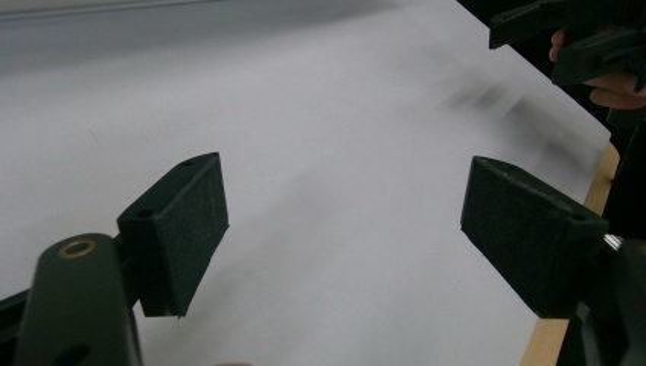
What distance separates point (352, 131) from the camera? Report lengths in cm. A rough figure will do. 22 cm.
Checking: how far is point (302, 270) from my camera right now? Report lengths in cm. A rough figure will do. 16 cm.
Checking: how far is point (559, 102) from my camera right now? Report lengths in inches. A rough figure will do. 16 in.
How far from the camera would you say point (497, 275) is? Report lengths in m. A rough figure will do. 0.20 m.
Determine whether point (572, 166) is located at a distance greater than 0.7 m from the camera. Nope.
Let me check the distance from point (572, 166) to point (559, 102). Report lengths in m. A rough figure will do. 0.12 m.
